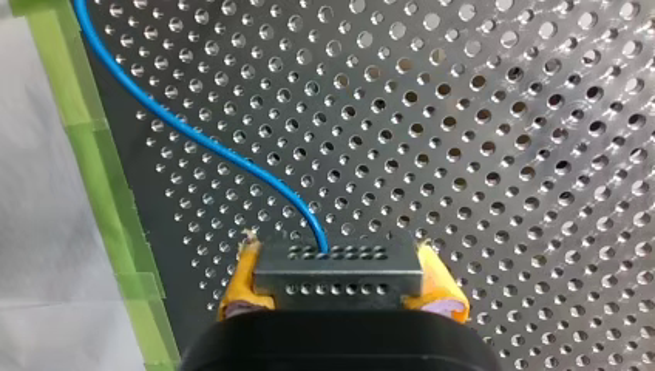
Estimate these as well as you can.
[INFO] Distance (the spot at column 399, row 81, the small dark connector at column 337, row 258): 0.20 metres
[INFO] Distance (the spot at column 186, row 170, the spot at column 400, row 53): 0.18 metres
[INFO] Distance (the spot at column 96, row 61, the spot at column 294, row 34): 0.15 metres
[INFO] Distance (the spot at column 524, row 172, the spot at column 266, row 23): 0.19 metres
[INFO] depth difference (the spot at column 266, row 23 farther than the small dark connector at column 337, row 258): 0.18 metres
